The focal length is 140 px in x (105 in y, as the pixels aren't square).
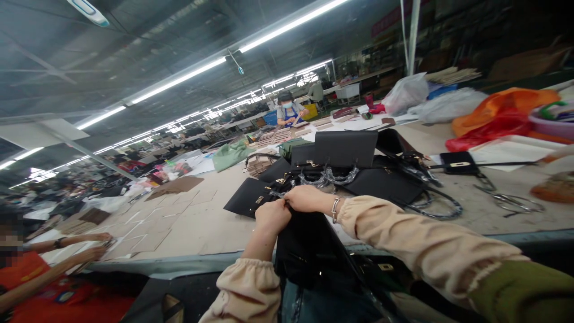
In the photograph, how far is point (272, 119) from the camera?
387.8cm

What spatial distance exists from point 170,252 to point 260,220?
2.205ft

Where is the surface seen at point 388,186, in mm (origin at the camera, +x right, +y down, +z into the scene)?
(374, 97, 493)

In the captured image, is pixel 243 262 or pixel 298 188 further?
pixel 298 188

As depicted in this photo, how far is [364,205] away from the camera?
0.792ft

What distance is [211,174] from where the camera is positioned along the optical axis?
1.315m

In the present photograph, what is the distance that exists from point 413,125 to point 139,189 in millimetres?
2679

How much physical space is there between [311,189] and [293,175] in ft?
1.182

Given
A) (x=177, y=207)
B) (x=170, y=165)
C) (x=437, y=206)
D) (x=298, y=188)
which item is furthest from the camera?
(x=170, y=165)

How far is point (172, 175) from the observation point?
1532 millimetres

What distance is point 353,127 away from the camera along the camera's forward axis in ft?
3.761

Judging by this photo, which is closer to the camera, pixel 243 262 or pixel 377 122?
pixel 243 262

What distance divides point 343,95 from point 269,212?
5117mm

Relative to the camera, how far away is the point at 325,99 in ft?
16.135

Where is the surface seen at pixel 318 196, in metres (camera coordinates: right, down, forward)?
(0.076, 0.087, 0.301)

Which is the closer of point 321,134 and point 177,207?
point 321,134

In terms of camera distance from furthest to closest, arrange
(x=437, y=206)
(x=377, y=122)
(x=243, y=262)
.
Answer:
(x=377, y=122) > (x=437, y=206) > (x=243, y=262)

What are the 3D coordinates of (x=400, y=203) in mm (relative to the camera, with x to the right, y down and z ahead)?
(380, 162, 450)

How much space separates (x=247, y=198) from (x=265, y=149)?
2.657 feet

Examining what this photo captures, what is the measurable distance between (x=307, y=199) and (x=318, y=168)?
36.9 centimetres

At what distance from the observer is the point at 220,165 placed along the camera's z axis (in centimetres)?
134.2

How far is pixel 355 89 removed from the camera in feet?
12.692

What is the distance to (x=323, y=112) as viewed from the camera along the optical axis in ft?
16.042
